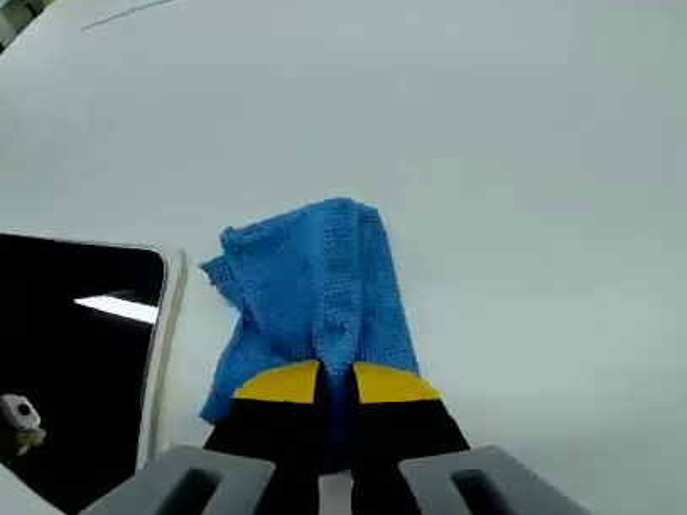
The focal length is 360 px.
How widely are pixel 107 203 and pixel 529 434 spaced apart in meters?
0.256

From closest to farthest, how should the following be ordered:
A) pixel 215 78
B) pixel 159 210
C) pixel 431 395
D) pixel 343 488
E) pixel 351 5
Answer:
pixel 431 395
pixel 343 488
pixel 159 210
pixel 215 78
pixel 351 5

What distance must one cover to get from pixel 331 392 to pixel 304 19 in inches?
11.01

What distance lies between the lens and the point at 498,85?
0.198 m

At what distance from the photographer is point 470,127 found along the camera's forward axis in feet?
0.606

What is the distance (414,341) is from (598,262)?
0.339 ft

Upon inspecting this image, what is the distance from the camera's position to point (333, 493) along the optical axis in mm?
119

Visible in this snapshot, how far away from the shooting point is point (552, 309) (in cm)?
14.1

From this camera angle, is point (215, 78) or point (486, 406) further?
point (215, 78)

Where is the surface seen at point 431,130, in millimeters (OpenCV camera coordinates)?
(50, -69, 185)

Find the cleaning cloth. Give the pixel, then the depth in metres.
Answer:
(306, 294), 0.124 metres

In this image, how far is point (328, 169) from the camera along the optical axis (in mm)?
180

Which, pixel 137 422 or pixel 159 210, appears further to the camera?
pixel 159 210

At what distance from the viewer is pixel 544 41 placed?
218 millimetres

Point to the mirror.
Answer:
(54, 360)

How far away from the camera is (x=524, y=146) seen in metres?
0.177

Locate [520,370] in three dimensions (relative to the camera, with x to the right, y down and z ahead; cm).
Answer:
(7.5, 5.0, 13.2)

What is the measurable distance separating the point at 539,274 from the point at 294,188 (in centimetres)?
12.8

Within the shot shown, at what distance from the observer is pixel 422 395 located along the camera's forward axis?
0.304 feet
